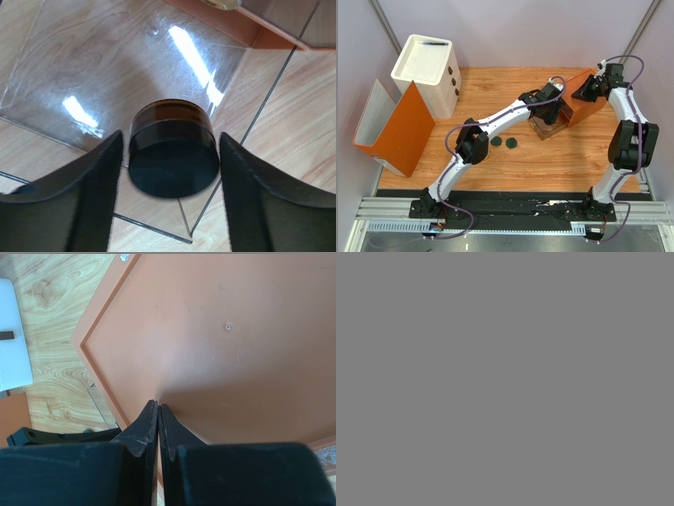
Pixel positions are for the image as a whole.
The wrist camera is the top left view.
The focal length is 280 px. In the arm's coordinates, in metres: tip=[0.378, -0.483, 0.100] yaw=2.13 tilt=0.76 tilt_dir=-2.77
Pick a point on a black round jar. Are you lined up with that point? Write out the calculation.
Black round jar: at (172, 161)
Spot straight below the gripper: (171, 138)
Error right in the image ≈ -0.003 m
Error up in the image ≈ -0.005 m
Image right, in the arm's axes = (cos(yaw), sin(yaw)) = (cos(2.13), sin(2.13)) = (-0.531, 0.848)
Image up, in the arm's axes = (-sin(yaw), cos(yaw)) = (-0.848, -0.531)
Move = error right × image right + error up × image up = -0.003 × (-0.531, 0.848) + (-0.005) × (-0.848, -0.531) = (0.006, 0.000) m
New position = tip + move = (0.378, -0.483) + (0.006, 0.000) = (0.384, -0.483) m
Length of the move = √(0.006² + 0.000²) = 0.006 m
Lined up (within 0.02 m)? 0.006 < 0.02, so yes
